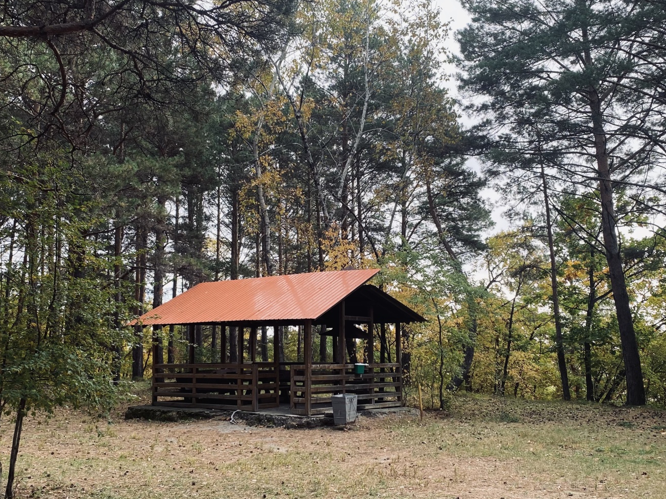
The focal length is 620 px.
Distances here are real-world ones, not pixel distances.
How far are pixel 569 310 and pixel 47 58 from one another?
21.2m

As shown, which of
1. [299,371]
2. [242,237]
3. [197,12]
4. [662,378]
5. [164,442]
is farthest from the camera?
[242,237]

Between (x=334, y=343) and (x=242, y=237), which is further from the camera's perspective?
(x=242, y=237)

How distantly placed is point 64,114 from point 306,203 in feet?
62.4

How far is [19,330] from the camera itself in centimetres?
589

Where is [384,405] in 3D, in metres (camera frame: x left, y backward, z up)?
(-1.30, -15.81, -4.01)

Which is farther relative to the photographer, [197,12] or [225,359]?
[225,359]

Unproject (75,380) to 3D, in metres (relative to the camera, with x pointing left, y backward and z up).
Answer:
(2.37, -5.64, -1.21)

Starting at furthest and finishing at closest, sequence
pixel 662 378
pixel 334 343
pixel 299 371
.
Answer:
pixel 662 378
pixel 334 343
pixel 299 371

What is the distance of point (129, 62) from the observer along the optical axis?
734cm

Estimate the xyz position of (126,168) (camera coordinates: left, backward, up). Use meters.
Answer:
(5.89, -17.53, 2.31)

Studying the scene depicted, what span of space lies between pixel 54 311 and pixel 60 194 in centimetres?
117

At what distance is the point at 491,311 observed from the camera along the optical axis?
81.9ft

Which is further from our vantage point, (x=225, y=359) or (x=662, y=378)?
(x=662, y=378)

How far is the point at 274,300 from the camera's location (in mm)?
15419

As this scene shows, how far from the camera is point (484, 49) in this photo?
17069 mm

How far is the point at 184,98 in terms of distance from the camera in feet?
26.2

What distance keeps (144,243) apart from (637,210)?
54.0 ft

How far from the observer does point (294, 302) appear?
582 inches

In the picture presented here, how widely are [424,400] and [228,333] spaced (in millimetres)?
18511

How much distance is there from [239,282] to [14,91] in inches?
370

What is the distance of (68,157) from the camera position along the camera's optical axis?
25.8 feet

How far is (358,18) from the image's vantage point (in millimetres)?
21400
